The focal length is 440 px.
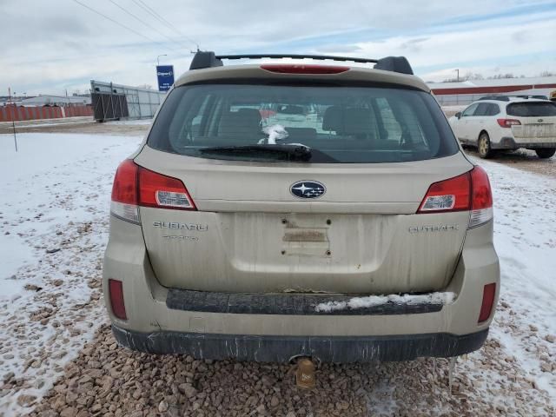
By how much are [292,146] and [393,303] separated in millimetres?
870

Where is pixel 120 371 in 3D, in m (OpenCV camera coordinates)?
(-1.00, 1.03, 2.79)

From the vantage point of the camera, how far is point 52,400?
2.50 metres

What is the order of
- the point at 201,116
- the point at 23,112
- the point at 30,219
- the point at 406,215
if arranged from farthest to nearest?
1. the point at 23,112
2. the point at 30,219
3. the point at 201,116
4. the point at 406,215

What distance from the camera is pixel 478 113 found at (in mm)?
13266

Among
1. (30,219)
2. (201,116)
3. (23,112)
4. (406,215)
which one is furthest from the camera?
(23,112)

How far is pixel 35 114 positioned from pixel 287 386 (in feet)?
160

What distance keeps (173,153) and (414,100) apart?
1.32 meters

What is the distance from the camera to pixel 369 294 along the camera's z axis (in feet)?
6.81

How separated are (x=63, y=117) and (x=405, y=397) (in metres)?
50.5

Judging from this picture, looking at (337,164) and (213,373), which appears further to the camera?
(213,373)

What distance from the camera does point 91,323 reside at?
3320mm

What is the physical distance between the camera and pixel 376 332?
6.70ft

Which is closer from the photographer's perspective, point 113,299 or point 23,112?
point 113,299

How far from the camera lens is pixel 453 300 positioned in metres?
2.07

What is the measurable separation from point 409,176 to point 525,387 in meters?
1.62

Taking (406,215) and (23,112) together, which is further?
(23,112)

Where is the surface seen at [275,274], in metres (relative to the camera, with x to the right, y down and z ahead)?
(-0.01, 0.31, 2.04)

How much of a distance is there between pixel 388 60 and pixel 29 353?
2.99m

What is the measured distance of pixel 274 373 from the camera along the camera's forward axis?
9.14ft

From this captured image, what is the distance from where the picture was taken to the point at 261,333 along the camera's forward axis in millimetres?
2045

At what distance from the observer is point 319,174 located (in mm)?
2004

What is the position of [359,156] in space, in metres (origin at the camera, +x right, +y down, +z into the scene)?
(0.39, -0.25, 2.12)
